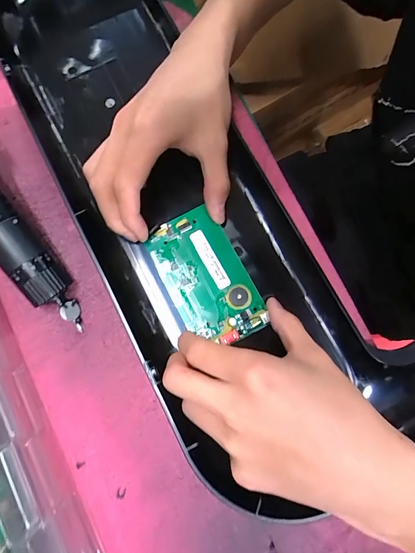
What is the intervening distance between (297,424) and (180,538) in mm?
141

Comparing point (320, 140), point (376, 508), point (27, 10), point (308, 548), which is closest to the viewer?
point (376, 508)

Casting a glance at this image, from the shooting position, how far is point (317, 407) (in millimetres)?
185

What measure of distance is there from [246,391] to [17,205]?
0.241 metres

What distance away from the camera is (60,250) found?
0.288 m

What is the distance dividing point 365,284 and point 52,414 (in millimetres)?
438

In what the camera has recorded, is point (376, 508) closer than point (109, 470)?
Yes

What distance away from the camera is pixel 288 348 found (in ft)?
0.755

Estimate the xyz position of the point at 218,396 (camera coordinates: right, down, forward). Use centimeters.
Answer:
(0.6, 6.8, 19.8)

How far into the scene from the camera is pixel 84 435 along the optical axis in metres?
0.260

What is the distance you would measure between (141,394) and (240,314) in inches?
3.80

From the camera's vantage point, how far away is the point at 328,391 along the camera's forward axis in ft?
0.636

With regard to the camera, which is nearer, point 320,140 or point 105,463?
point 105,463

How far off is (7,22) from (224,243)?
0.275 meters

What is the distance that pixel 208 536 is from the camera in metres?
0.248

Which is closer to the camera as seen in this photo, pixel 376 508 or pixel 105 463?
pixel 376 508

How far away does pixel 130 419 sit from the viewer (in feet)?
0.857

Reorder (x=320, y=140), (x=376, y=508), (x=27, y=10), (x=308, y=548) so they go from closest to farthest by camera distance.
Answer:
1. (x=376, y=508)
2. (x=308, y=548)
3. (x=27, y=10)
4. (x=320, y=140)

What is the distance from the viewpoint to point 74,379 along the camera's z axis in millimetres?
265

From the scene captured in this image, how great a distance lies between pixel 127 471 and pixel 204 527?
6.7cm

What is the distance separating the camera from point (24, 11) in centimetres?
31.2

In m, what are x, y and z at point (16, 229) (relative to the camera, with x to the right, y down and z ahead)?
(-0.136, -0.034, 0.250)

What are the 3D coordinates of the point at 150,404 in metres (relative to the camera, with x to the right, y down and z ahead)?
(-0.043, 0.097, 0.264)
